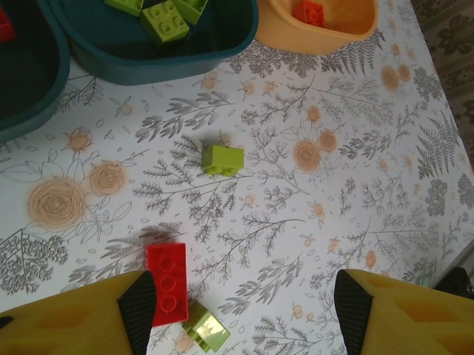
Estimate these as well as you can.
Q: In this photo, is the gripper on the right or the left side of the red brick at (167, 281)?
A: right
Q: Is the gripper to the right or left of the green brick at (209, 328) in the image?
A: right
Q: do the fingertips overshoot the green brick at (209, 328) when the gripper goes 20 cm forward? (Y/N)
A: Y.
